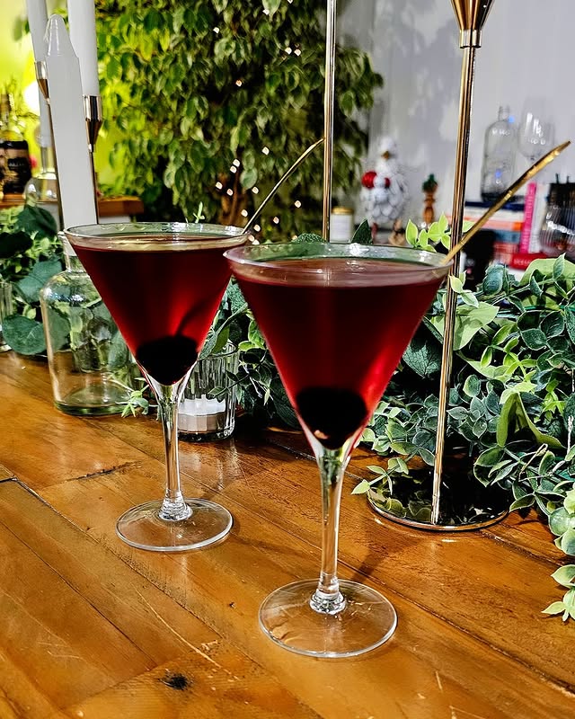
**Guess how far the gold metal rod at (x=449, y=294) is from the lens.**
~57.8 cm

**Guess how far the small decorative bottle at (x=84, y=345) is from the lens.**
~75.7 cm

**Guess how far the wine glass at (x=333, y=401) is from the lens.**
~50.9 cm

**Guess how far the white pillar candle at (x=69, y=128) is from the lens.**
~70.6 cm

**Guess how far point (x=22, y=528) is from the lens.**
~58.5 cm

